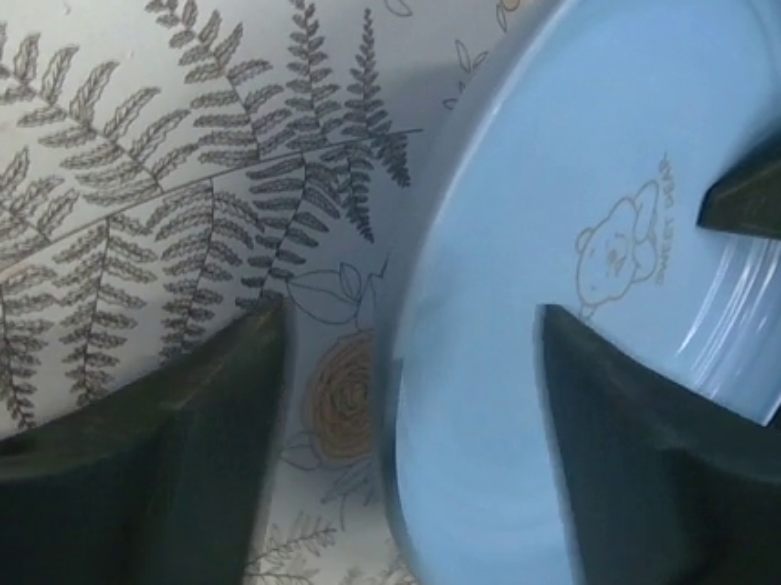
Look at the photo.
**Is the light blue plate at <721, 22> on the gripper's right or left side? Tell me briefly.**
Right, I think.

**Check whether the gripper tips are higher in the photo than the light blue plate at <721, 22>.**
No.

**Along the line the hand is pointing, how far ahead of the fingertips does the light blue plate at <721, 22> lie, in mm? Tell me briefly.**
Roughly 80 millimeters.

